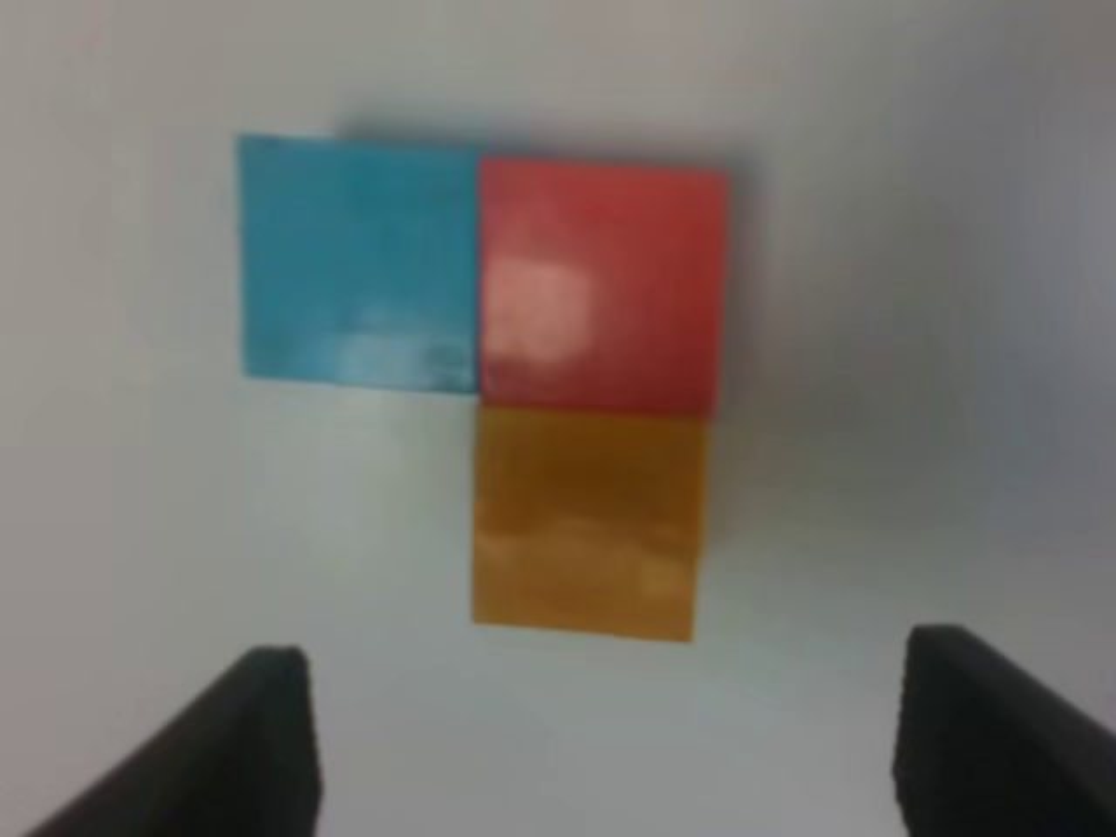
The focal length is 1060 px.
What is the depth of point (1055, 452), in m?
0.224
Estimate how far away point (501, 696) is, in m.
0.246
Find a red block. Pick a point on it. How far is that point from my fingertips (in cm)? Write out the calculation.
Where the fingertips would meet: at (583, 684), depth ≈ 12.0 cm
Red block: at (600, 288), depth ≈ 17.7 cm
Forward = object depth − fingertip depth = 17.7 − 12.0 = 5.7 cm
Right of the fingertips ≈ 0.4 cm
Down from the fingertips ≈ -5.2 cm
Total distance = √(forward² + right² + down²) = √(5.7² + 0.4² + (-5.2)²) = 7.7 cm
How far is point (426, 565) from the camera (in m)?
0.241
